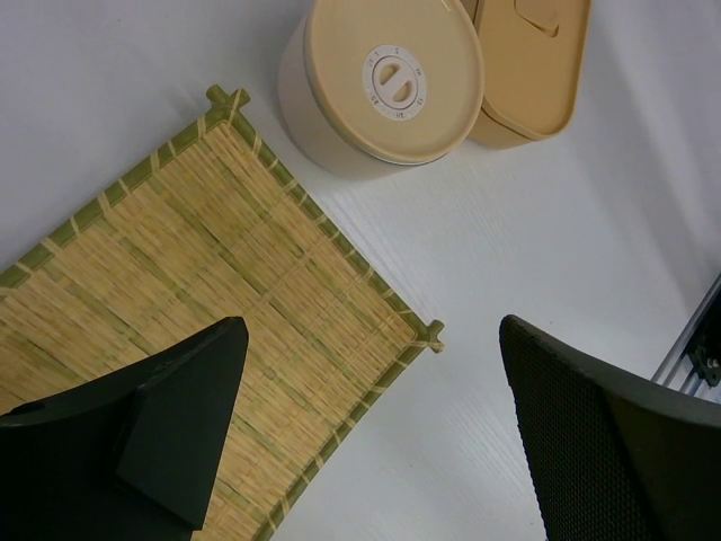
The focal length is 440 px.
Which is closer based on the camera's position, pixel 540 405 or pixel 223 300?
pixel 540 405

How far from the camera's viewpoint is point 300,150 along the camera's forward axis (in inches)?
11.51

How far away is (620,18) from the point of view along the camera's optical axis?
44.8 cm

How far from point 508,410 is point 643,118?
346 mm

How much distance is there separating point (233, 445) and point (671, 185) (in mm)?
525

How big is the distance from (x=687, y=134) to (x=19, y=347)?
2.140 ft

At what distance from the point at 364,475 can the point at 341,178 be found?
0.213 metres

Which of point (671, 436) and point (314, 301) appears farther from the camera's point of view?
point (314, 301)

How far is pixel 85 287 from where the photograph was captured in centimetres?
23.2

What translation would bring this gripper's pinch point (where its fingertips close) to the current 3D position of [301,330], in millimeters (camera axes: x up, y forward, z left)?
(-20, 140, 44)

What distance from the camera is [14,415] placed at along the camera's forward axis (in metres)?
0.070

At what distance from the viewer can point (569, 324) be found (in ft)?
1.369

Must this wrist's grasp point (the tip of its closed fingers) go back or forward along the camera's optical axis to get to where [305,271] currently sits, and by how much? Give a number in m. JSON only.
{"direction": "forward", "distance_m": 0.140}

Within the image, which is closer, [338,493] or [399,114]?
[399,114]

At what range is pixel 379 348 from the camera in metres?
0.309

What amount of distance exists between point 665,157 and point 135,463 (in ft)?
1.895

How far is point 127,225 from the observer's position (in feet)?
0.790

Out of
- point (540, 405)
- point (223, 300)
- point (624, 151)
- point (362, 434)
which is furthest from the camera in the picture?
point (624, 151)

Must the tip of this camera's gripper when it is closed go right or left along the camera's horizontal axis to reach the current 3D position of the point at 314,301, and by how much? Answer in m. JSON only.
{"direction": "left", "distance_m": 0.035}

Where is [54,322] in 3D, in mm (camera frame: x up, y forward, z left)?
(-27, 226, 162)

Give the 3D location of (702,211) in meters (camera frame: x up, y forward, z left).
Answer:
(0.072, 0.525, -0.406)

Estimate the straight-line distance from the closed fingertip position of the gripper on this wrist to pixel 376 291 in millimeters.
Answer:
159

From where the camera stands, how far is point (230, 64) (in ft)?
0.891

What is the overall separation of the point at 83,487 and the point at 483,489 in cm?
36.6

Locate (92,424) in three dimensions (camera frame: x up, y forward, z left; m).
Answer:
(-0.025, 0.071, 0.045)

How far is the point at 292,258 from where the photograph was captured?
28.5cm

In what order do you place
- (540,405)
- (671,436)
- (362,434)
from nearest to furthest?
(671,436)
(540,405)
(362,434)
